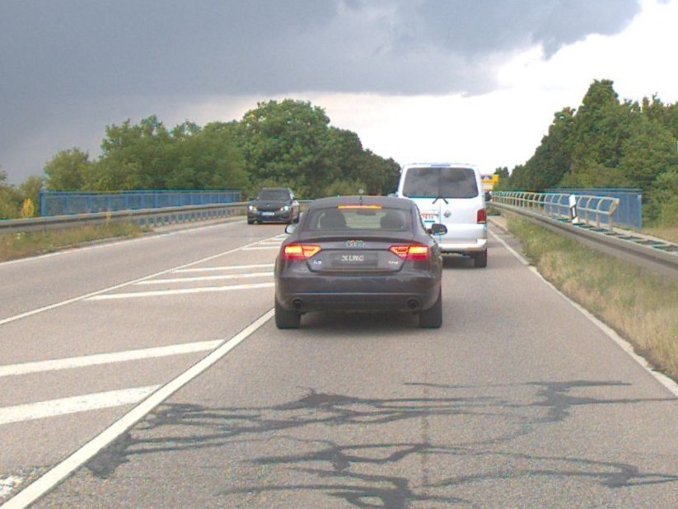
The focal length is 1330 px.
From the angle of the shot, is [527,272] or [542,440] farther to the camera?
[527,272]

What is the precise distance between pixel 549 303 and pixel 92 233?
2081 cm

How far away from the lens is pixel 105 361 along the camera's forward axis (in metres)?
12.2

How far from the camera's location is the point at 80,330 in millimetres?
14838

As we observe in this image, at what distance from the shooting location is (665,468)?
7.33m

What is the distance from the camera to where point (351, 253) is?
13.8m

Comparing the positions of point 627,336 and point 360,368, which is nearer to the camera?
point 360,368

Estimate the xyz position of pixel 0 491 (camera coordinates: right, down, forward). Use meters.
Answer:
(-1.71, 1.14, 7.06)

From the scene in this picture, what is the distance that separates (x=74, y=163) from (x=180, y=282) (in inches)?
1929

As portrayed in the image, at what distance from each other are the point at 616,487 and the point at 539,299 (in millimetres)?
11538

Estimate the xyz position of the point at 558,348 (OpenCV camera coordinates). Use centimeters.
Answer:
(209, 86, 1264)

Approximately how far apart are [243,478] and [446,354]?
5357 mm

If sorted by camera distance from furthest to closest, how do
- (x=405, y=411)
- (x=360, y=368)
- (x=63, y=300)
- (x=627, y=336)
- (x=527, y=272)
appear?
(x=527, y=272) → (x=63, y=300) → (x=627, y=336) → (x=360, y=368) → (x=405, y=411)

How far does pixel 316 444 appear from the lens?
816 centimetres

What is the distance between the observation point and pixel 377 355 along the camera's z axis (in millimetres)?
12436

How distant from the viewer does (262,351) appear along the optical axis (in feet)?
42.2

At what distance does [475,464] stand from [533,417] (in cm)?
142

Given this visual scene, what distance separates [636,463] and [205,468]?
2433 mm

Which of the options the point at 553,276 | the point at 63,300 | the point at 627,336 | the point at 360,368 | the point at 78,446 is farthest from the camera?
the point at 553,276

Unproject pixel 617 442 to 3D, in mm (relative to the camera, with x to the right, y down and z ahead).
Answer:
(1714, 1107, 8126)

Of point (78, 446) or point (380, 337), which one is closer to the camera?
point (78, 446)

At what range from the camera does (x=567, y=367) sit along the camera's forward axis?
37.6ft

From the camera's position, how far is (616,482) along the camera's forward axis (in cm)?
708
